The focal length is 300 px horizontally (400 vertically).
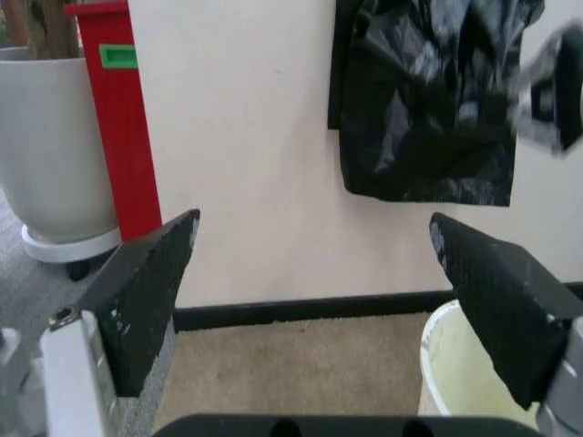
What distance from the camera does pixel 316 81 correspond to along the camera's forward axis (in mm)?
617

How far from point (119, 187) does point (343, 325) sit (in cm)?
67.1

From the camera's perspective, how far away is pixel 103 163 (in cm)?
84.8

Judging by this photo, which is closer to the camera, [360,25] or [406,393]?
[360,25]

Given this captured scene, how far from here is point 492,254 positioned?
0.10 metres

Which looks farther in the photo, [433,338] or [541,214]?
[541,214]

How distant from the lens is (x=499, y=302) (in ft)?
0.29

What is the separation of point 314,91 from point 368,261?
36.6cm

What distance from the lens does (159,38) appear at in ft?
1.85

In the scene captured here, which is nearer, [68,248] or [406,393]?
[406,393]

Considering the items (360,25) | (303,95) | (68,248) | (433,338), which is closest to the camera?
(433,338)

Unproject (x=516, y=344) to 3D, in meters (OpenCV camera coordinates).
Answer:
(0.065, 0.027, 0.085)

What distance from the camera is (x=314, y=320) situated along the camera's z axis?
829 millimetres

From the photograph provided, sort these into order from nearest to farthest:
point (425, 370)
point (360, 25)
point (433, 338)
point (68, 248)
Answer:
point (425, 370) → point (433, 338) → point (360, 25) → point (68, 248)

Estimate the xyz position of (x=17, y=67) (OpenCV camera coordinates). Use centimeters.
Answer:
(-65.1, -27.2, 69.9)

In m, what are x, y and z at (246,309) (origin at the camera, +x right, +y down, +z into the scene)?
(-0.118, 0.181, 0.797)

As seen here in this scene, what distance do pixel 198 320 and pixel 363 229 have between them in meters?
0.47

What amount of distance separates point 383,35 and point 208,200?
446mm

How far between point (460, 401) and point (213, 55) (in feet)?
2.16

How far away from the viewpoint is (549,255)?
2.713 feet

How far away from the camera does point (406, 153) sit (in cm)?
61.7

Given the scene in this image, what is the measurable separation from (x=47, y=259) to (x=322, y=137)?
2.866 feet

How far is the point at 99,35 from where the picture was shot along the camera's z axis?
0.68 meters
